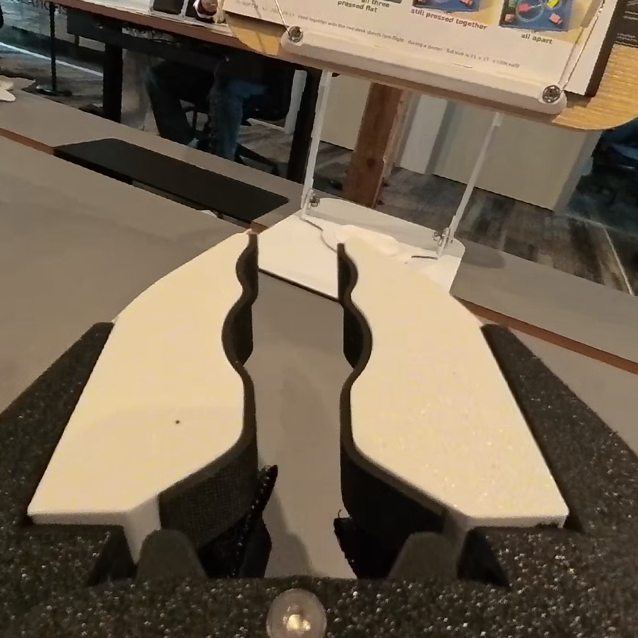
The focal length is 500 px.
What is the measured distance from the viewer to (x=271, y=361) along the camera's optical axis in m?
0.29

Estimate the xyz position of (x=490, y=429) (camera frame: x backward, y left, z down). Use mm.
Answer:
(-76, -25, 16)

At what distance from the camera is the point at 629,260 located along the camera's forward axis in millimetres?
2914

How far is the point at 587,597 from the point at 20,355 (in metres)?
0.26

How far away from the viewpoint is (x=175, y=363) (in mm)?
84

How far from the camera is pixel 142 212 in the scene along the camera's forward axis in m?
0.43

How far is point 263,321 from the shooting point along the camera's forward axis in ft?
1.07

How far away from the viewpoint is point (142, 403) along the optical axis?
0.08m

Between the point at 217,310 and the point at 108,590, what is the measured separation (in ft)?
0.17

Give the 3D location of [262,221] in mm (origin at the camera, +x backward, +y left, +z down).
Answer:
(-470, 55, -97)

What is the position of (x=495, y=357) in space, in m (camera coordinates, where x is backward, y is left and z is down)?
(-0.088, -0.030, 0.006)

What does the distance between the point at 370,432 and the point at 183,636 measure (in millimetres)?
35

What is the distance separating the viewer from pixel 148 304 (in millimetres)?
97

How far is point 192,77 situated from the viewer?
2.07 meters

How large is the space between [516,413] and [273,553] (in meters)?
0.15

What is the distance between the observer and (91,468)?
0.07 meters
